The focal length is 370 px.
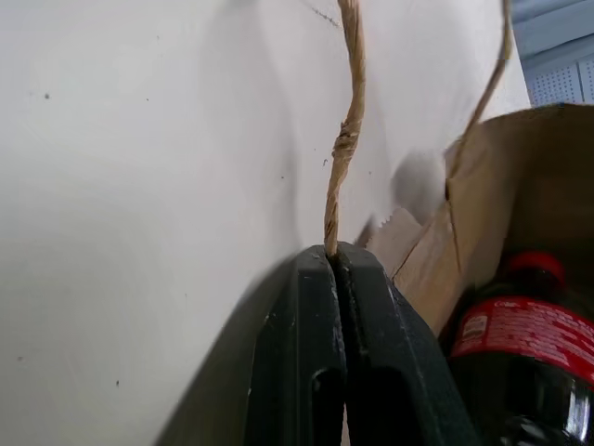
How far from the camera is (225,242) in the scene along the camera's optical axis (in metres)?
0.086

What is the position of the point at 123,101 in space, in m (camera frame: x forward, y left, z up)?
(0.070, 0.033, 0.024)

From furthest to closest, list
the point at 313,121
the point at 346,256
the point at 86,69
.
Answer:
1. the point at 313,121
2. the point at 346,256
3. the point at 86,69

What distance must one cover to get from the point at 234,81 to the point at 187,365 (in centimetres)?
6.8

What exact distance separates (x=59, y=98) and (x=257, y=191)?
4.7 cm

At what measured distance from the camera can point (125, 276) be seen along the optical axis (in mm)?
68

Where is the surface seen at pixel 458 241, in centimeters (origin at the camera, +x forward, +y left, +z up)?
(13.4, -6.0, -0.6)

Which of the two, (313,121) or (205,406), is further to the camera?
(313,121)

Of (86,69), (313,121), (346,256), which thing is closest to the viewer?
(86,69)

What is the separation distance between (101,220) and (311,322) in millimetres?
42

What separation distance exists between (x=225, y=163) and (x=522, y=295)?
128mm

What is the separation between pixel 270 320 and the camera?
7.3 cm

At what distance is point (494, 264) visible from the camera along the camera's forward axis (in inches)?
6.40

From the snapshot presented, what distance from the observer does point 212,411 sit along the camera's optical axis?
77 millimetres

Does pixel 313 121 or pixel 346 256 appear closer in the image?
pixel 346 256

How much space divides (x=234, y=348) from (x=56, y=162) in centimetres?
5.3

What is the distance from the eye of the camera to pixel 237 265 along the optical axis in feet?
0.288

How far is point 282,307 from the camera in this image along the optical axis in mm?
73

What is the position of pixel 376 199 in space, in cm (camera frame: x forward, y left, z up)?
(12.7, -2.8, 0.9)

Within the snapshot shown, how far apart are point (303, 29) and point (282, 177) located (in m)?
0.053

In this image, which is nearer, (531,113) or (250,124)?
(250,124)

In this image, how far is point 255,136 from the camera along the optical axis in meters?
0.095

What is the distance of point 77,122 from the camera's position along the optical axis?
0.063 meters
